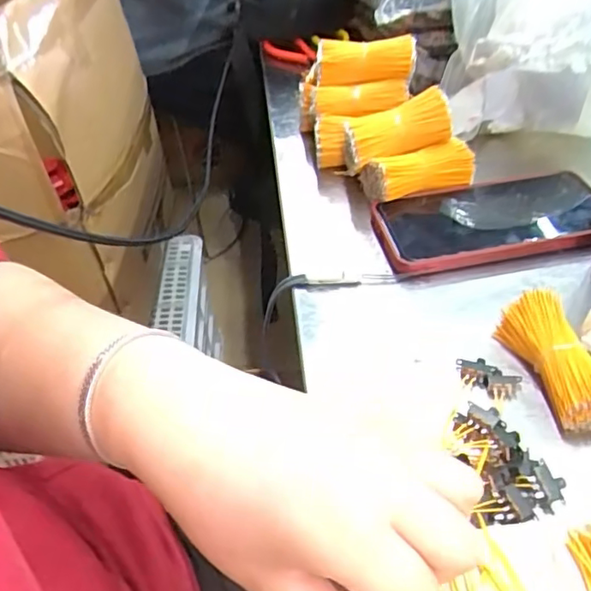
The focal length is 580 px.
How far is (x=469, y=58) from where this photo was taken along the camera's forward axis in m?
0.479

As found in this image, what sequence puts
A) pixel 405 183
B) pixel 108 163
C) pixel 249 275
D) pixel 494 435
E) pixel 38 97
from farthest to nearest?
pixel 249 275 → pixel 108 163 → pixel 38 97 → pixel 405 183 → pixel 494 435

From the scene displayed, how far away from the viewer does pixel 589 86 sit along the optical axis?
46.4cm

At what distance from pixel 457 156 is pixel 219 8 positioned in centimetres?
84.1

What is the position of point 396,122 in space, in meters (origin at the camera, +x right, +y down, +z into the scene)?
(0.078, -0.133, 0.445)

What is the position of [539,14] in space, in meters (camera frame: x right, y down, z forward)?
(0.189, -0.218, 0.448)

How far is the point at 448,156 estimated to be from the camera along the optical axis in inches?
17.54

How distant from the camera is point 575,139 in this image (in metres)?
0.510

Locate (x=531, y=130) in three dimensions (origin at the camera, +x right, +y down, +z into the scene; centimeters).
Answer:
(20.7, -14.5, 50.5)

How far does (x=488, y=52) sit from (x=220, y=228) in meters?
1.173

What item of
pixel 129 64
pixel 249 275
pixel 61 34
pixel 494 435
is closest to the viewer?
pixel 494 435

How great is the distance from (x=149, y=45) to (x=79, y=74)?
1.693 ft

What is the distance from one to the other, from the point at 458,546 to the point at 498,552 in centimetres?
4.4

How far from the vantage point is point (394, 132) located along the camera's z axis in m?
0.443

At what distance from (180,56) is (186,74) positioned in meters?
0.036

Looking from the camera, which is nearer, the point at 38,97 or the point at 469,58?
the point at 469,58

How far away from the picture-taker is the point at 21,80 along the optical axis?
592 millimetres

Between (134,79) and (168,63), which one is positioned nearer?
(134,79)

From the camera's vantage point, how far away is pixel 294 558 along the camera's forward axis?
0.197 m

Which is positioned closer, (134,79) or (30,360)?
(30,360)

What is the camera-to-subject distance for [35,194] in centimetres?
65.6

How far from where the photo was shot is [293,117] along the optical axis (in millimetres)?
561

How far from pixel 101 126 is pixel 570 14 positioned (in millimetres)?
530
